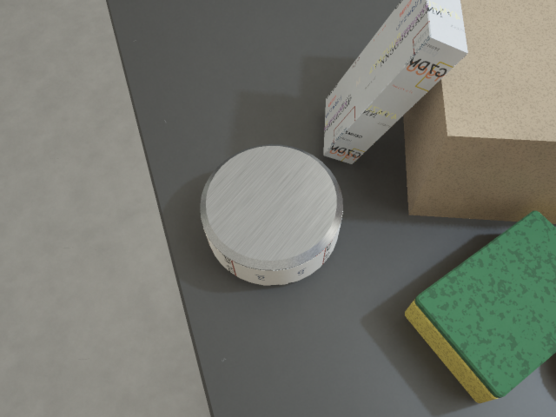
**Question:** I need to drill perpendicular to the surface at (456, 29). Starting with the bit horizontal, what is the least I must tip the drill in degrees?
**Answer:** 67

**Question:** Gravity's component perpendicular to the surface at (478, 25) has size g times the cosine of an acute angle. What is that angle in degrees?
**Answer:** 0

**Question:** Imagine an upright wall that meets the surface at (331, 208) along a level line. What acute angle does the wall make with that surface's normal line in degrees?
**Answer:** 1

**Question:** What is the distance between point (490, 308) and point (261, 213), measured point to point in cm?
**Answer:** 13.3

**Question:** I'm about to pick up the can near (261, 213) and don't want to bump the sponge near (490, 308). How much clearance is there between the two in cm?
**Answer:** 5.5

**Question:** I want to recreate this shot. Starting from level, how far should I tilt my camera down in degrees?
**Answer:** 62

